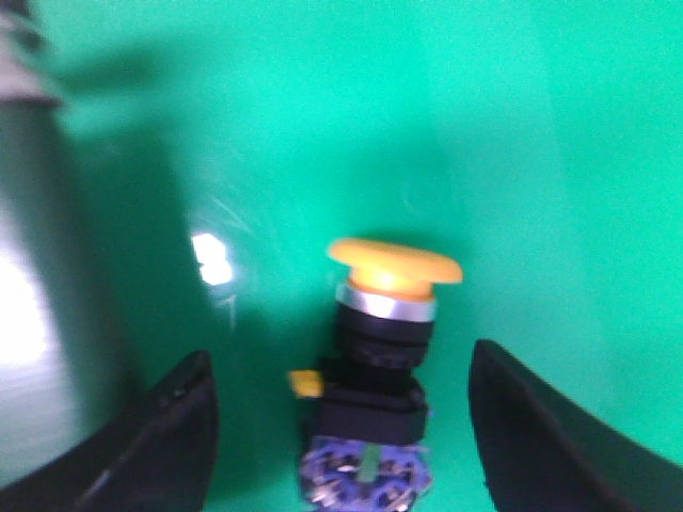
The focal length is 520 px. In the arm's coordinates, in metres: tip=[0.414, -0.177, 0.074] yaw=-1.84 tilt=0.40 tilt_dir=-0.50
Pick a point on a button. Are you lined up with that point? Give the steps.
Button: pixel (383, 352)
Spot straight below the gripper: (340, 361)
Offset right in the image ≈ 0.012 m
Offset up in the image ≈ 0.002 m
Image right, in the arm's axes = (cos(yaw), sin(yaw)) = (cos(-1.84), sin(-1.84)) = (-0.266, -0.964)
Image up, in the arm's axes = (-sin(yaw), cos(yaw)) = (0.964, -0.266)
Move = offset right * image right + offset up * image up = 0.012 * (-0.266, -0.964) + 0.002 * (0.964, -0.266) = (-0.001, -0.012) m
New position = tip + move = (0.414, -0.177) + (-0.001, -0.012) = (0.413, -0.189) m
Distance to move = sqrt((-0.001)^2 + (-0.012)^2) = 0.012 m
Lined up (within 0.02 m)? 0.012 < 0.02, so yes
